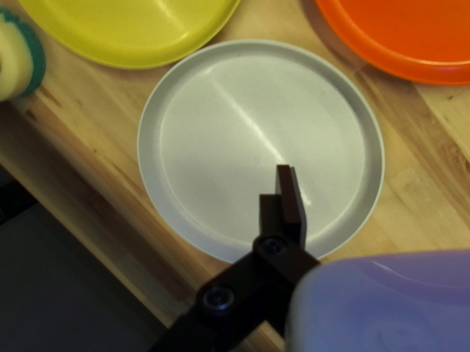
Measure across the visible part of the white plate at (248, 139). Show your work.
True span: about 24.8 cm
Edge pixels: (137, 156), (383, 144)
Span in the image = sqrt((383 - 137)^2 + (156 - 144)^2) = 246 px
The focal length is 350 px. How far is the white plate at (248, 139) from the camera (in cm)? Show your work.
Distance from the camera = focal length * true span / span in the image = 350 * 24.8 / 246 = 35.3 cm
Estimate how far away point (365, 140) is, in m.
0.344
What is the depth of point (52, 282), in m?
0.527
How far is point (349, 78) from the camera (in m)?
0.329
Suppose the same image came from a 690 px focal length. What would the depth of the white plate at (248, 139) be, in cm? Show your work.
Distance from the camera = focal length * true span / span in the image = 690 * 24.8 / 246 = 69.6 cm
